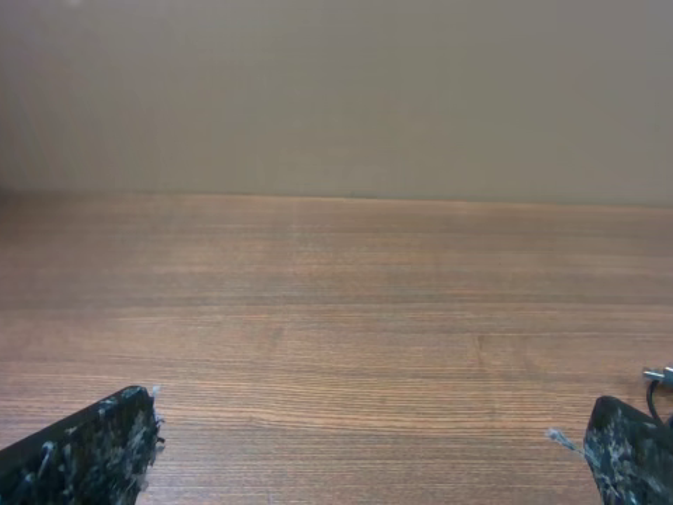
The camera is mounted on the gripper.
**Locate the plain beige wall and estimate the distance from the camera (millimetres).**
(377, 84), 557 mm

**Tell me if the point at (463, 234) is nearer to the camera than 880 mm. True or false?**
true

